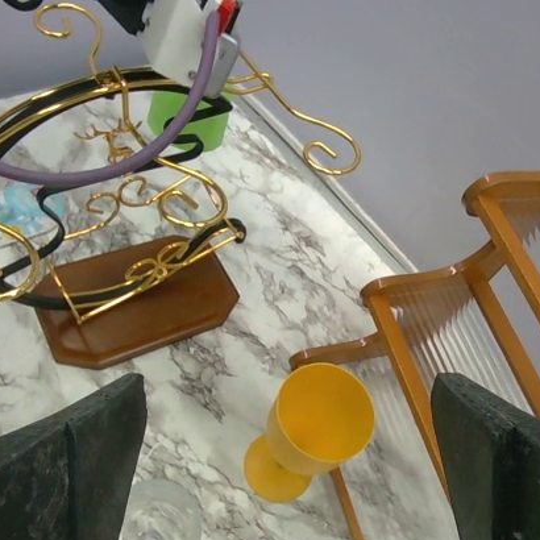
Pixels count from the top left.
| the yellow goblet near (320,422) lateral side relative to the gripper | right |
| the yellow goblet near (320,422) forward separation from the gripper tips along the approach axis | 15 centimeters |
